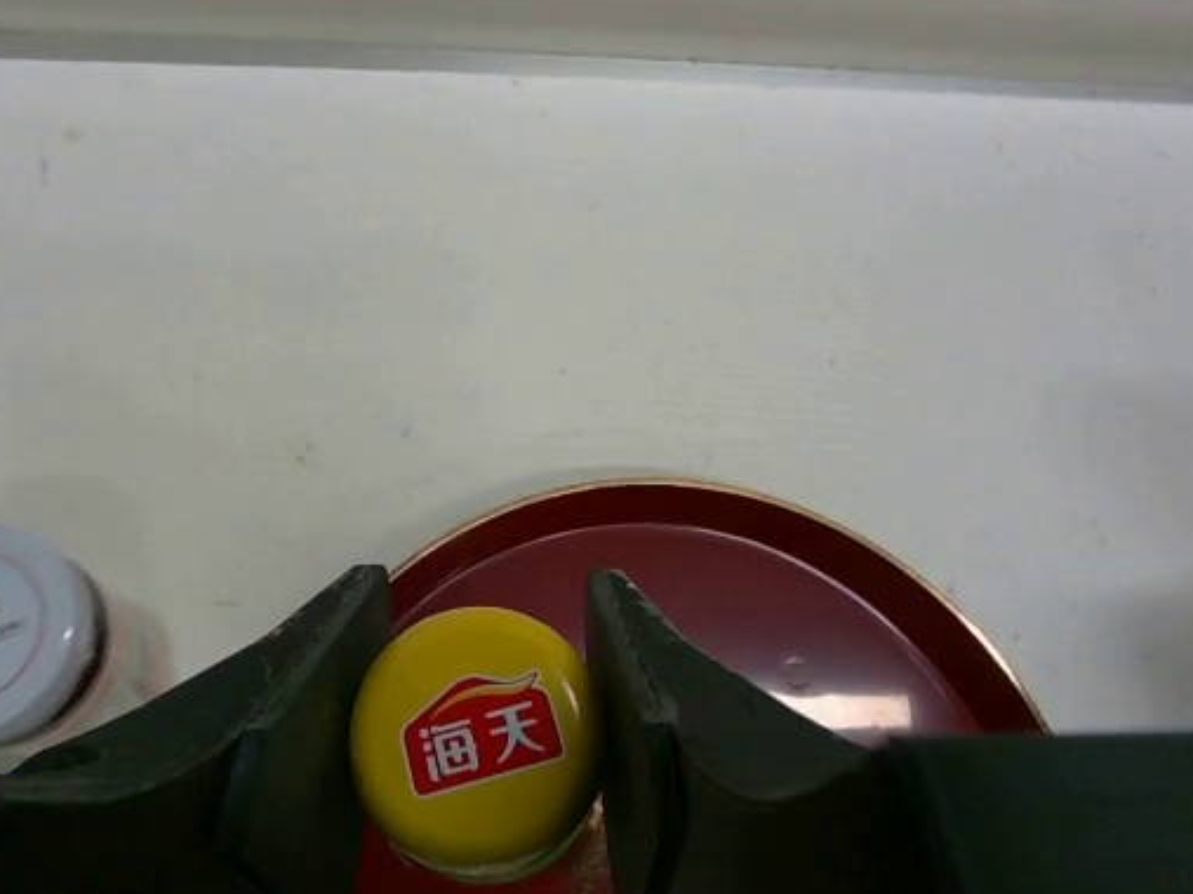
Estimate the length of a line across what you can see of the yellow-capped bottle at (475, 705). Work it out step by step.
Real size ≈ 3.4 cm
Endpoints: (475, 608), (475, 881)
Size in pixels = 881 − 608 = 273 px
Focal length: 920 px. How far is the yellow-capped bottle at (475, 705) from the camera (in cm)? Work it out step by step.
Depth = focal length × real size ÷ size in pixels = 920 × 3.4 ÷ 273 = 11.5 cm
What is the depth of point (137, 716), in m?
0.087
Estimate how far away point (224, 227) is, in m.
0.416
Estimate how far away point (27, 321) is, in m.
0.392
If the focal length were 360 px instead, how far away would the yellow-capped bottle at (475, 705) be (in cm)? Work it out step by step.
Depth = focal length × real size ÷ size in pixels = 360 × 3.4 ÷ 273 = 4.5 cm
